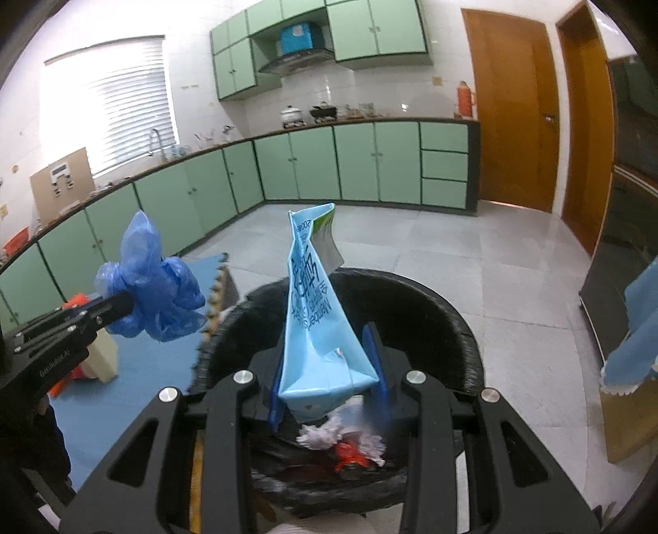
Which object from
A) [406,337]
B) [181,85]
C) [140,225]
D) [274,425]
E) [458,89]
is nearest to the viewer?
[274,425]

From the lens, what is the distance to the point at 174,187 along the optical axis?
1.633m

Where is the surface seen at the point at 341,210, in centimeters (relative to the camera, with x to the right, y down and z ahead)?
(9.4, -50.3, 213.6)

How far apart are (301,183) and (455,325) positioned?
2.263 metres

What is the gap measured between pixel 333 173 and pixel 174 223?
1.402 meters

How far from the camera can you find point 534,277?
103.3cm

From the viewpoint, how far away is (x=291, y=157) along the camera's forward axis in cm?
219.3

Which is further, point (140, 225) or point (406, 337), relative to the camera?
point (406, 337)

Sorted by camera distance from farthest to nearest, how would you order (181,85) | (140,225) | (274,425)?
(181,85) → (140,225) → (274,425)

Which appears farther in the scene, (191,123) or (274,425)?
(191,123)

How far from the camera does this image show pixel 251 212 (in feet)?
8.124

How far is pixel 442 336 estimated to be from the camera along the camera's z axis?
28.2 cm

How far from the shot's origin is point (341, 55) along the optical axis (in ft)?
5.020

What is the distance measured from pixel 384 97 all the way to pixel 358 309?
2342mm

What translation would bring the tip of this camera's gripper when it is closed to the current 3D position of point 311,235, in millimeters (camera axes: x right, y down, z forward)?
(-11, -54, 3)

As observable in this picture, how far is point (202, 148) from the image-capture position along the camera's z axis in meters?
2.210

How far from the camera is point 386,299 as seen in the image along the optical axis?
366 mm

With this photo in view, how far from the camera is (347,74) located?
194.3 centimetres

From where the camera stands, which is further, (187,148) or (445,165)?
(187,148)

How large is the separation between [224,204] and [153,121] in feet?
3.896

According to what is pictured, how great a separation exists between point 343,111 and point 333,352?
224.8 cm

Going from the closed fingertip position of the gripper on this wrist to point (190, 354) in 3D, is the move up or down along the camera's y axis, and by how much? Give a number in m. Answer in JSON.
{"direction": "down", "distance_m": 0.082}

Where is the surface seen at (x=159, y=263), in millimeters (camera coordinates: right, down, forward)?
(-121, -4, 149)

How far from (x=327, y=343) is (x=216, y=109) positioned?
3.132m

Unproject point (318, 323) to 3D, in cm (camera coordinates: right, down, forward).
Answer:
(-0.4, 2.2, 9.8)

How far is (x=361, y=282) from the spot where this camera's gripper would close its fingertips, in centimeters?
25.7

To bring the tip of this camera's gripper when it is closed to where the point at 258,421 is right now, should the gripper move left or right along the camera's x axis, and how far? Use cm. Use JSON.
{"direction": "left", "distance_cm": 2.2}
